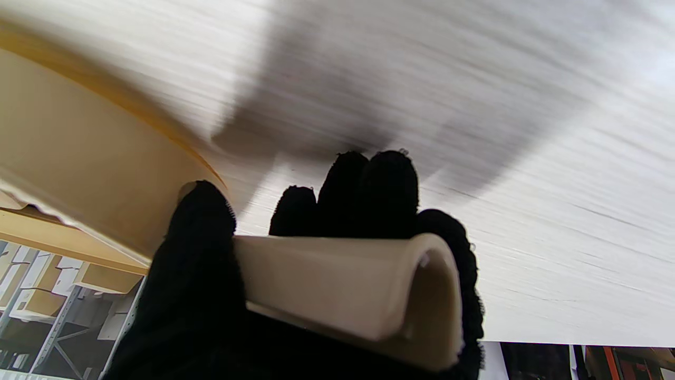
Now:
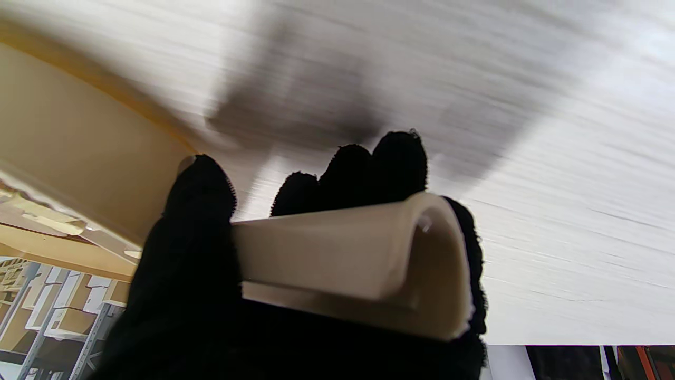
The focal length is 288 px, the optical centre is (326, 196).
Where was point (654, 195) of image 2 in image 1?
[639, 191]
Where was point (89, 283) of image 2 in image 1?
[60, 264]
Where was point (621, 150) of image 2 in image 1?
[609, 138]
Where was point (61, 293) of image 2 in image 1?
[29, 273]
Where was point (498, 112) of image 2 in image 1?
[477, 85]
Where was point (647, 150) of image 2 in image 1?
[637, 139]
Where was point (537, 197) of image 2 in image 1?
[516, 189]
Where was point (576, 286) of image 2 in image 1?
[551, 285]
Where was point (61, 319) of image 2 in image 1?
[29, 300]
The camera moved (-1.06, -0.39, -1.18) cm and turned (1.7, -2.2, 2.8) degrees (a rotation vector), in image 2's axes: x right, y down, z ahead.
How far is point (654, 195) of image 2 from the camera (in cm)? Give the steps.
Same point in image 1: (639, 191)
Lens distortion: too large to triangulate
Estimated depth ≈ 11.0 cm
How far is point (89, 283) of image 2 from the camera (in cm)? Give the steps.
Same point in image 1: (60, 264)
Lens distortion: small
Without the rotation = (60, 264) rotated by (-1.7, 2.2, -2.8) degrees = (82, 283)
Disparity in x = 82 - 89 = -7 px, too small to triangulate
Estimated depth ≈ 68.7 cm
